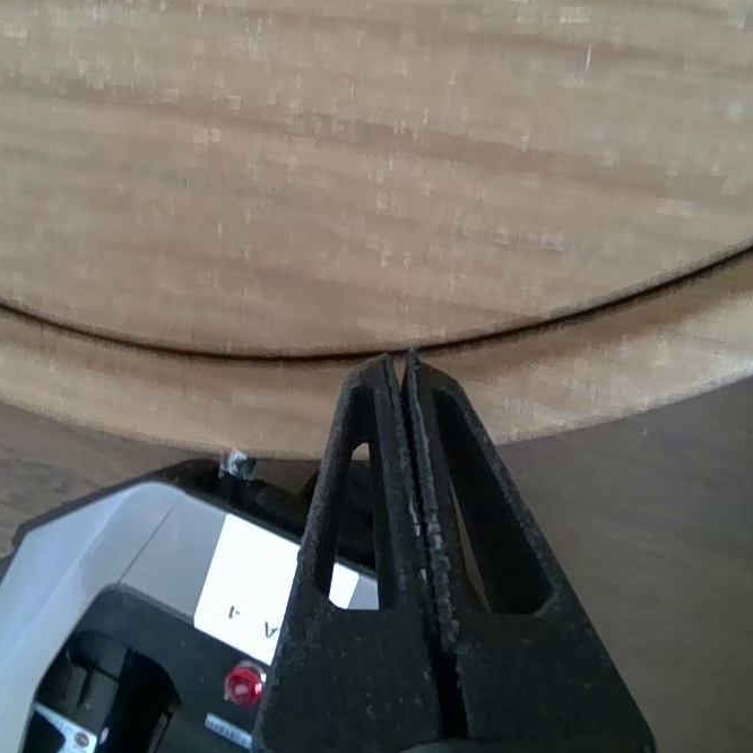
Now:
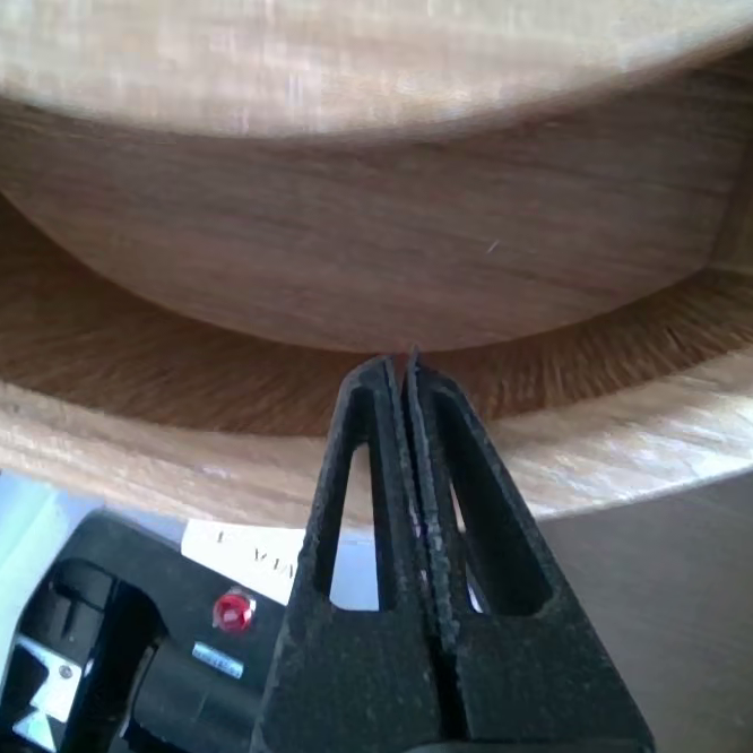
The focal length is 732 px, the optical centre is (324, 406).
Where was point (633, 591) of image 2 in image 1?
[645, 655]
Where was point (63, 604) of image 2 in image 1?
[80, 673]
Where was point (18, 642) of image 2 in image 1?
[36, 710]
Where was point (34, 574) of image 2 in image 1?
[54, 642]
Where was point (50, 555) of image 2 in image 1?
[69, 625]
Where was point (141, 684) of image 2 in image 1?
[156, 751]
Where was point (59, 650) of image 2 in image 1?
[75, 718]
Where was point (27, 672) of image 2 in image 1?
[44, 739]
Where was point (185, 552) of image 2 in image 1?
[198, 625]
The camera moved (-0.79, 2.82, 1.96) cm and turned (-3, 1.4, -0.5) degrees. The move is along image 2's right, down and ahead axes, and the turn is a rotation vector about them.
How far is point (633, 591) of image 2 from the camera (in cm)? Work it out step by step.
Match in image 1: (645, 655)
Lens distortion: small
Corrected for the turn = (645, 655) rotated by (3, -1.4, 0.5) degrees = (617, 613)
Disparity in y = 613 - 591 = 22 px
Pixels from centre = 613 - 406 = 207 px
Depth = (focal length * move down - pixels from centre * move ahead) / disparity = (732 * 2.82 - 207 * 1.96) / 22 = (2064.24 - 405.72) / 22 = 1658.52 / 22 = 75.4 cm
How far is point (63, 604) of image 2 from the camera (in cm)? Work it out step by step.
Match in image 1: (80, 673)
Lens distortion: small
Corrected for the turn = (80, 673) rotated by (3, -1.4, 0.5) degrees = (62, 630)
Disparity in y = 630 - 604 = 26 px
Pixels from centre = 630 - 406 = 224 px
Depth = (focal length * move down - pixels from centre * move ahead) / disparity = (732 * 2.82 - 224 * 1.96) / 26 = (2064.24 - 439.04) / 26 = 1625.2 / 26 = 62.5 cm
